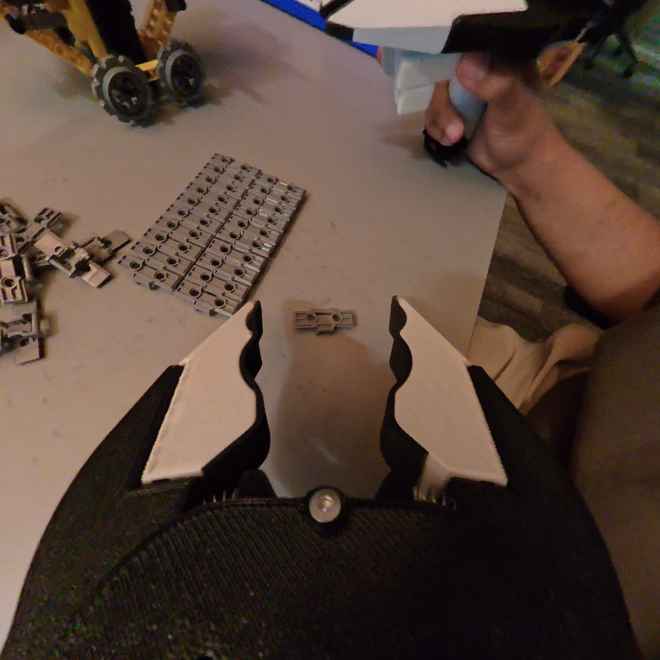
The distance between the lens and the spot at pixel <257, 585> is 4.2 cm.
The scene depth at the pale grey tabletop at <375, 185> is 23.9 cm.
The distance between the lens and the spot at pixel <637, 20> is 243.5 cm.
The z-distance from the camera to the spot at pixel <309, 471> is 14.6 cm.
The straight-line distance between the pale grey tabletop at <375, 185> and the spot at pixel <343, 91> is 13.4 cm.
